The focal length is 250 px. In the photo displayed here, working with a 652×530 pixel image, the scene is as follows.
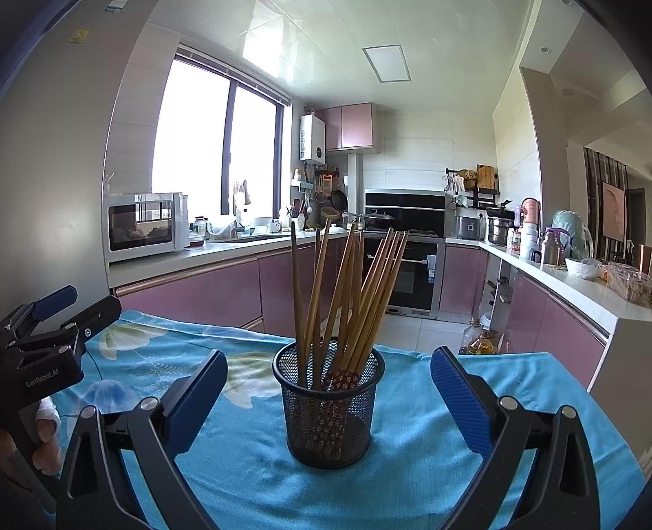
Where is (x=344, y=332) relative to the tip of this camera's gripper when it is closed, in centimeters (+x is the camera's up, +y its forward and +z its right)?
(-0.8, 9.2, 1.4)

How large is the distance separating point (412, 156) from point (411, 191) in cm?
44.8

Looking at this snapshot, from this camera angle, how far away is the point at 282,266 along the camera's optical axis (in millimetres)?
1405

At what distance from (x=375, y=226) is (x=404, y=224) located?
0.344 metres

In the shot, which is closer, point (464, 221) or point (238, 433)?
point (238, 433)

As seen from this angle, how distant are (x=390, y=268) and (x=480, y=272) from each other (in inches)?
83.90

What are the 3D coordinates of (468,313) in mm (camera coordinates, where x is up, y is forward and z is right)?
(-291, 2111, 1336)

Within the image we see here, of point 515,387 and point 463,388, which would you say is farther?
point 515,387

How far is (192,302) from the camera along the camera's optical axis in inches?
32.99

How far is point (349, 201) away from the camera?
284.1 cm

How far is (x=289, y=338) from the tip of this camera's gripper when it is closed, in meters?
0.287

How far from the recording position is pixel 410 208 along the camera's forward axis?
2491 mm

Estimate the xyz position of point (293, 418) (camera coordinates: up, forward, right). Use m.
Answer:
(-0.109, 0.180, -0.028)

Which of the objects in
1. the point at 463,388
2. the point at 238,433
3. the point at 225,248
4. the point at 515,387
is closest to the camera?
the point at 463,388

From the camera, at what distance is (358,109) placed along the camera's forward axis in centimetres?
231.3

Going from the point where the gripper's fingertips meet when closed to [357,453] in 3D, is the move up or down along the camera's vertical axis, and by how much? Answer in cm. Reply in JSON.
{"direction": "down", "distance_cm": 11.7}

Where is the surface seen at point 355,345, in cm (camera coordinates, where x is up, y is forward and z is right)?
(-5.4, 20.9, 2.4)

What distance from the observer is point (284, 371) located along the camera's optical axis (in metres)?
0.200

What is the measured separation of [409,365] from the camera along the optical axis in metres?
0.340

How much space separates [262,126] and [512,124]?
2.325 meters

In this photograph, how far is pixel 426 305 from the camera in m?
2.260

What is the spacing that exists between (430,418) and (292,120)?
8.938ft

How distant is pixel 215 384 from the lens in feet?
0.300

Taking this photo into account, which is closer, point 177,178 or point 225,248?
point 225,248

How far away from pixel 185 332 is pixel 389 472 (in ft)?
1.347

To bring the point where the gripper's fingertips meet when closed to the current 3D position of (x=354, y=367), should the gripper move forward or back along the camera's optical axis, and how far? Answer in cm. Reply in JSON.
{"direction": "forward", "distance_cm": 7.4}

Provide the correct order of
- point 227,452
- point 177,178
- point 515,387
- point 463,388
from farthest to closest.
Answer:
point 177,178
point 515,387
point 227,452
point 463,388
